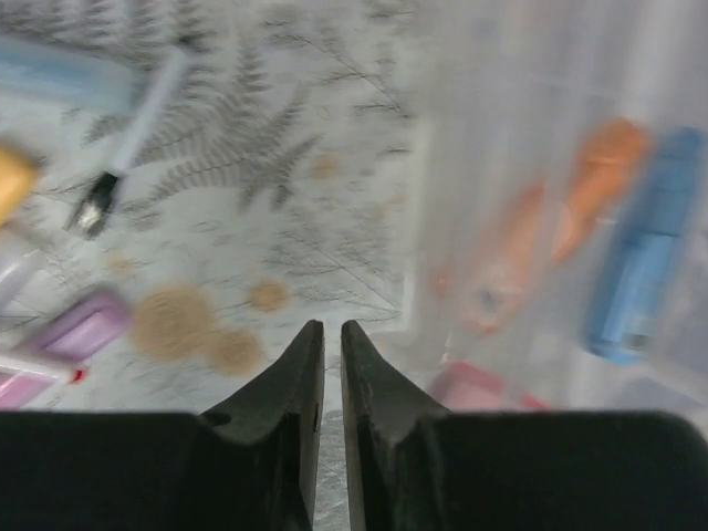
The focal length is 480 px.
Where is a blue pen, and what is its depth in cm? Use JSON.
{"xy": [647, 242], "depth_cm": 16.4}
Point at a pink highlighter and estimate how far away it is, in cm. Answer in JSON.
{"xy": [90, 323], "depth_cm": 23.0}
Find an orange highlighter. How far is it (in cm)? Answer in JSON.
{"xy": [611, 154], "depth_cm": 14.7}
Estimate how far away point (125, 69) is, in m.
0.212
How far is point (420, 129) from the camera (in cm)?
28.7
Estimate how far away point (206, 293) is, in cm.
26.6
